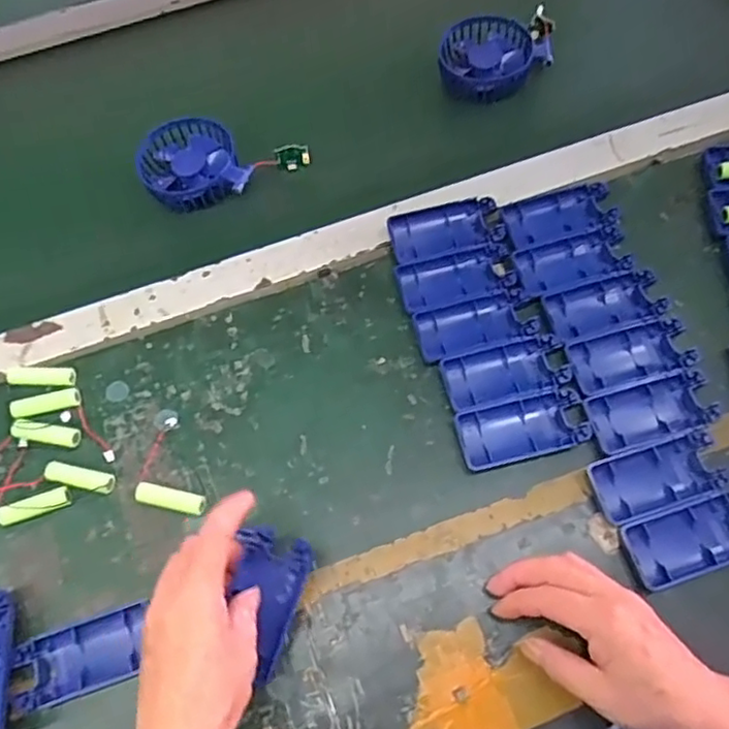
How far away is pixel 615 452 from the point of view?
469mm

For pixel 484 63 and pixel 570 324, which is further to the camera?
pixel 484 63

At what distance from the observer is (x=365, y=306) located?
541 mm

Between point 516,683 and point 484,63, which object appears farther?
point 484,63

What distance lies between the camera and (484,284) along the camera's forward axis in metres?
0.54

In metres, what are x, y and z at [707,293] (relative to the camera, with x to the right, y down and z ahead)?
(0.276, -0.057, 0.524)

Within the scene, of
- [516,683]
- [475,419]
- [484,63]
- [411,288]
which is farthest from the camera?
[484,63]

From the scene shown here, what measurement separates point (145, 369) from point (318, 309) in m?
0.15

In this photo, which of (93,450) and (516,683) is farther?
(93,450)

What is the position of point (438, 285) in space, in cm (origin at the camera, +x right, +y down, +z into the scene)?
(6.1, -6.6, 54.2)

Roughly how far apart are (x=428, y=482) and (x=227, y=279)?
238 millimetres

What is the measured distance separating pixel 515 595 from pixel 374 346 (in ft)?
0.71

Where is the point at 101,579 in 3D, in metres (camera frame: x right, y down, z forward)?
(-0.188, 0.154, 0.467)

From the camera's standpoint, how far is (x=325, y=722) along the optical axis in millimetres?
423

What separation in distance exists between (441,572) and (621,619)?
12.4 centimetres

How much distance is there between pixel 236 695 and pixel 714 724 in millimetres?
259

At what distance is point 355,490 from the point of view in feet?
1.58

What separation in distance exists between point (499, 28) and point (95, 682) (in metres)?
0.65

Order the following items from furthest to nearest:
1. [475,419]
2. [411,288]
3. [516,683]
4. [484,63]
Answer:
[484,63]
[411,288]
[475,419]
[516,683]

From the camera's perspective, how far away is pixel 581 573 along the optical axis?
406 mm

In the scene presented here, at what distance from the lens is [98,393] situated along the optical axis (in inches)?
20.49

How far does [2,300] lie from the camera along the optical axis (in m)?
0.95

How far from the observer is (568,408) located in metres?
0.49
